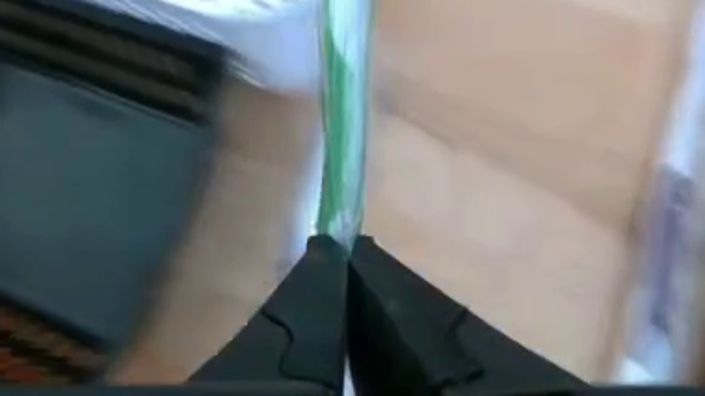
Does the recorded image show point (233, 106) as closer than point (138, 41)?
No

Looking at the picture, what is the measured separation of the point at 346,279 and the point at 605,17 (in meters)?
0.168

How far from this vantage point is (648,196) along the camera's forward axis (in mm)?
203

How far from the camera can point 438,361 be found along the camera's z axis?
0.065 m

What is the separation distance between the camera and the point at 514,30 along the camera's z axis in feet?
0.696

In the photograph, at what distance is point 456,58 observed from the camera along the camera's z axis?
8.32 inches

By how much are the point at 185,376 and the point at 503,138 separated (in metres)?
0.133

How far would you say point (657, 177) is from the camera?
0.204 metres

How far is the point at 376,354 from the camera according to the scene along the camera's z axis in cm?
8.1

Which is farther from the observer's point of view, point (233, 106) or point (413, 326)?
point (233, 106)

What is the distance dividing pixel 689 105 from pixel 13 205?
0.235 metres

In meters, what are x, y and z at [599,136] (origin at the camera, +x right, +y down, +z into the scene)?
(0.080, -0.021, 0.206)

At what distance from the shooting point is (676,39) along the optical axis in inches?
8.26

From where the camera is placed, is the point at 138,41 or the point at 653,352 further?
the point at 653,352

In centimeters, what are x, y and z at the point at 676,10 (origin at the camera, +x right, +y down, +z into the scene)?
(10.8, -6.4, 21.1)

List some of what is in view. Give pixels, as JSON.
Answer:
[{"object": "green toothbrush", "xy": [337, 64]}]

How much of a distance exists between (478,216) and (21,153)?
0.166m

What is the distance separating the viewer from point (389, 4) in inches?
8.49
